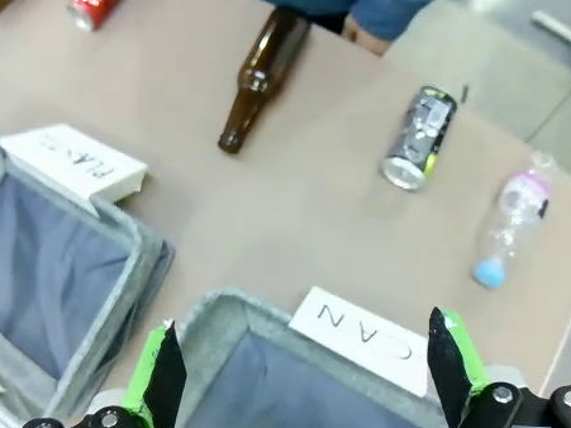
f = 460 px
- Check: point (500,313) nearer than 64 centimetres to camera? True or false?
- true
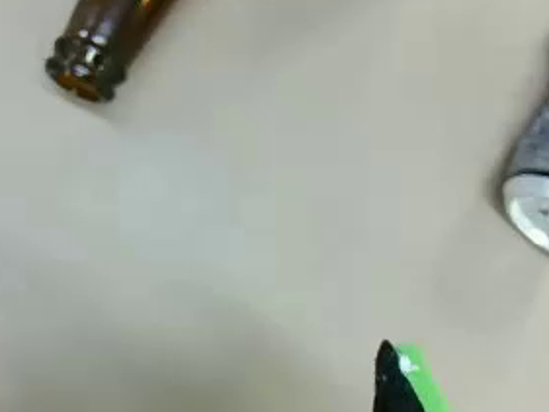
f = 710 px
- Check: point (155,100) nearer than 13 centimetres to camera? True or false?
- false
